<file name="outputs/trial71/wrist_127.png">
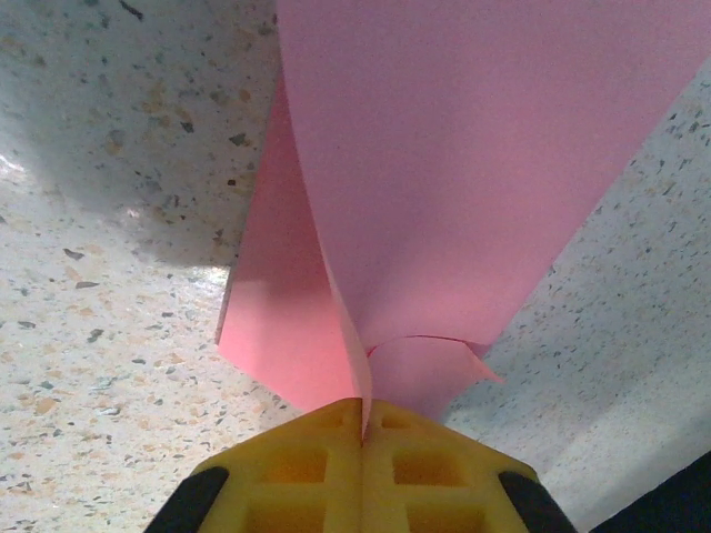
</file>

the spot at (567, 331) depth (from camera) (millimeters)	172
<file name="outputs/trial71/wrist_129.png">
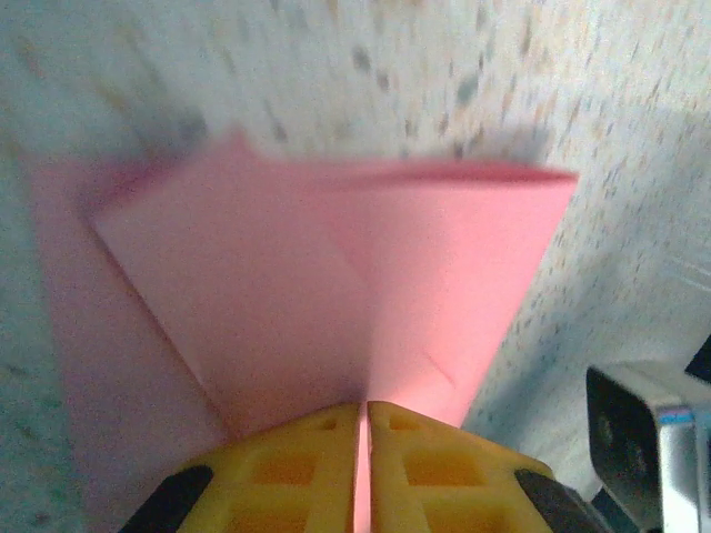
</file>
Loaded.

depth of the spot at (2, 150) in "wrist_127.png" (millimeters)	65
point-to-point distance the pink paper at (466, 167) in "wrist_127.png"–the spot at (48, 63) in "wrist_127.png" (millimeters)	78
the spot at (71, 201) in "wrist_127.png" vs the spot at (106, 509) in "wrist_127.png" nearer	spot at (71, 201) in "wrist_127.png"
